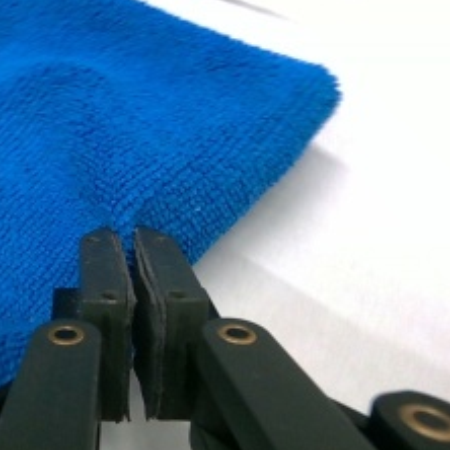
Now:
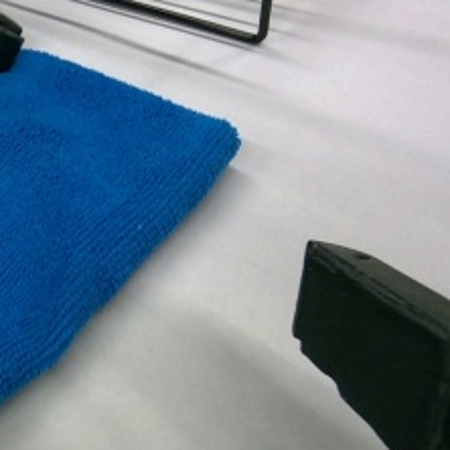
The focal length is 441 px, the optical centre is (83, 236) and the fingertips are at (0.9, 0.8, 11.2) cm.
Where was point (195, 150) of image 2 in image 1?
[280, 106]
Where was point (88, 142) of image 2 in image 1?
[133, 94]
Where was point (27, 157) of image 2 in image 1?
[58, 110]
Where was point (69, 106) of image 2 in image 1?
[107, 51]
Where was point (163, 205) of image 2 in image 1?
[234, 179]
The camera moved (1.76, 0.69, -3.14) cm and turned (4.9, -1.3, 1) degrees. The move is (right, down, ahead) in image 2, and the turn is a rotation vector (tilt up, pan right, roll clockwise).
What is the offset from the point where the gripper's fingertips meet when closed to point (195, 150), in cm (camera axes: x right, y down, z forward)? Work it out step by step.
Same point in image 1: (280, 106)
Lens distortion: small
Without the rotation = (280, 106) rotated by (-4.9, 1.3, -1) degrees = (286, 142)
Parallax in x = 286 − 195 = 91 px
Pixels from centre = 286 − 83 = 203 px
Depth = (focal length × move right − pixels from centre × move ahead) ÷ parallax = (441 × 1.76 − 203 × (-3.14)) ÷ 91 = (776.16 − (-637.42)) ÷ 91 = 1413.58 ÷ 91 = 15.5 cm
Right of the camera = (x − centre x) × depth ÷ focal length = (195 − 83) × 15.5 ÷ 441 = 3.9 cm
Down from the camera = (y − centre y) × depth ÷ focal length = (150 − 236) × 15.5 ÷ 441 = -3.0 cm
From the fingertips = (right, down, depth) − fingertips = (3.9, -3.0, 15.5) − (0.9, 0.8, 11.2) = (3.0, -3.8, 4.3) cm
Between the fingers? no
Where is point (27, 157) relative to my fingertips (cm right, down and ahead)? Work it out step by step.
Same point in image 1: (58, 110)
Lens distortion: small
Without the rotation = (58, 110) rotated by (-4.9, 1.3, -1) degrees = (67, 150)
Parallax in x = 67 − 27 = 40 px
Pixels from centre = 67 − 83 = -16 px
Depth = (focal length × move right − pixels from centre × move ahead) ÷ parallax = (441 × 1.76 − (-16) × (-3.14)) ÷ 40 = (776.16 − 50.24) ÷ 40 = 725.92 ÷ 40 = 18.1 cm
Right of the camera = (x − centre x) × depth ÷ focal length = (27 − 83) × 18.1 ÷ 441 = -2.3 cm
Down from the camera = (y − centre y) × depth ÷ focal length = (157 − 236) × 18.1 ÷ 441 = -3.2 cm
From the fingertips = (right, down, depth) − fingertips = (-2.3, -3.2, 18.1) − (0.9, 0.8, 11.2) = (-3.2, -4.0, 6.9) cm
Between the fingers? no
